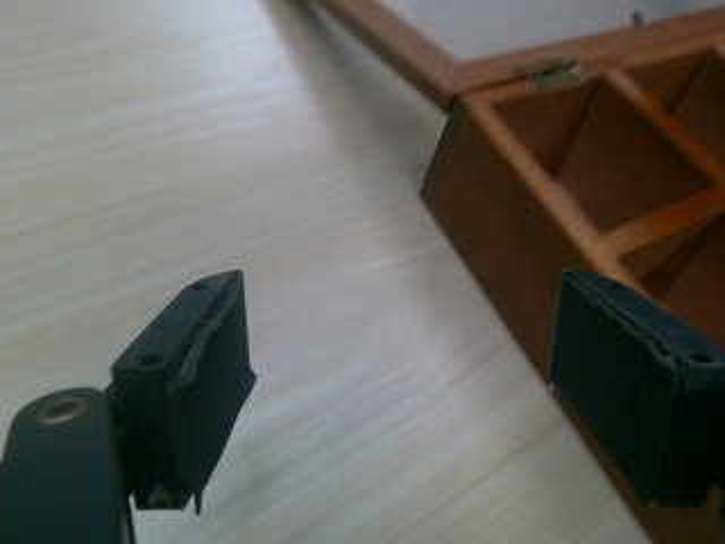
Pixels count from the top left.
Tell me the distance from the camera to the box wall seen at (508, 216). Answer in centimetres. Just the number.
=> 16.2
Tell me the distance from the camera to the point at (445, 252). Answer in centimetres. Just the number.
=> 19.0
Tell me the distance from the camera to the point at (5, 211). Answer in centimetres. Just the number.
=> 16.8
Tell me the distance from the camera to the point at (406, 397). Answer in centimetres. Just the number.
=> 15.8
Tell me the distance from the camera to the point at (615, 114). Answer in centimetres. Just the number.
=> 18.0
Tell me the distance from the camera to the point at (415, 311). Answer in centimetres. Just the number.
=> 17.5
